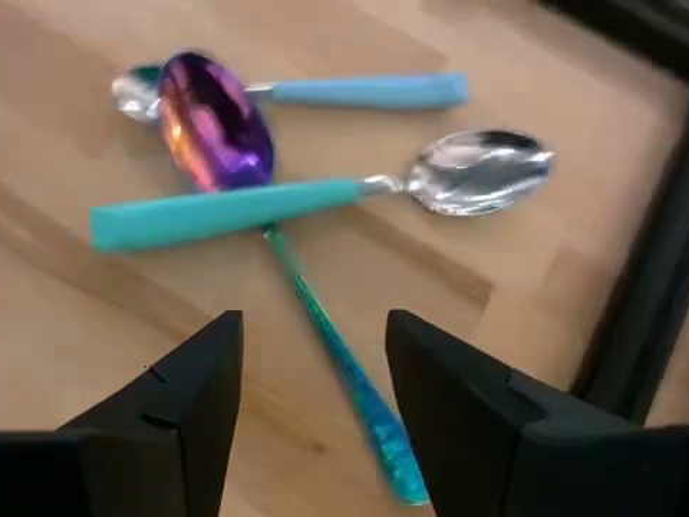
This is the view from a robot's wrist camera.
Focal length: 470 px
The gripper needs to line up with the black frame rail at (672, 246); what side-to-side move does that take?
160 mm to the right

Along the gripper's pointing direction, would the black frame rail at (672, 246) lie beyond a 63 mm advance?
yep

